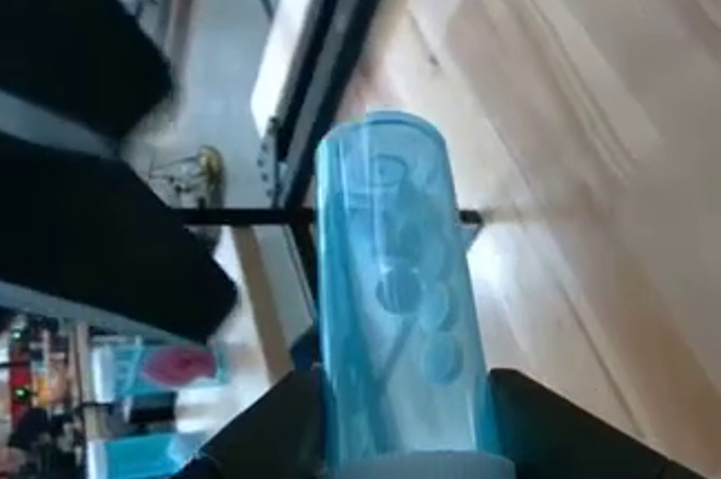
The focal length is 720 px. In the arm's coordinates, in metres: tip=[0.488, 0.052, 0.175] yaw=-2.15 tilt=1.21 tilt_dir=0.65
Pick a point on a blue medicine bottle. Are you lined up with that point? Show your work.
Blue medicine bottle: at (398, 329)
Going straight down, the gripper lands: right of the image
Offset right in the image ≈ 0.011 m, after correcting for the viewing angle (in raw pixels, the point is left of the landing spot)
Offset up in the image ≈ 0.013 m
Image right, in the arm's axes = (cos(yaw), sin(yaw)) = (cos(-2.15), sin(-2.15)) = (-0.547, -0.837)
Image up, in the arm's axes = (-sin(yaw), cos(yaw)) = (0.837, -0.547)
Move = offset right × image right + offset up × image up = 0.011 × (-0.547, -0.837) + 0.013 × (0.837, -0.547) = (0.005, -0.016) m
New position = tip + move = (0.488, 0.052) + (0.005, -0.016) = (0.493, 0.036) m
Distance to move = √(0.005² + (-0.016)²) = 0.017 m
Lined up (within 0.02 m)? 0.017 < 0.02, so yes
